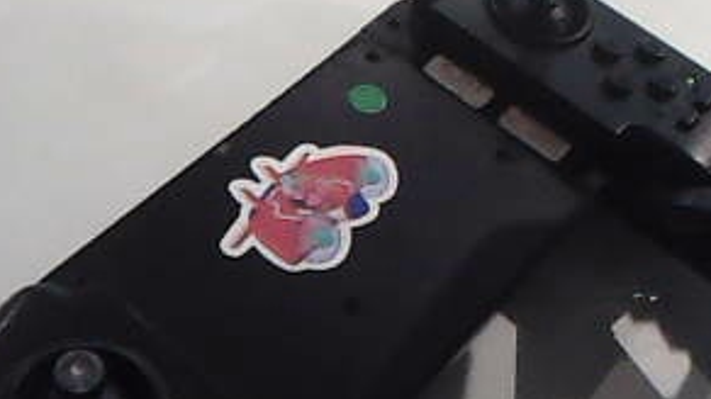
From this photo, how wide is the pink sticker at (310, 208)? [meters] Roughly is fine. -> 0.04 m
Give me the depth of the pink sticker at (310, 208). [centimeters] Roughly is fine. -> 27 cm
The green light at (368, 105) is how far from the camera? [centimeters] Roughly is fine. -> 29 cm
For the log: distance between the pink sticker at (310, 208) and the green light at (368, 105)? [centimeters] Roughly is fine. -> 4 cm
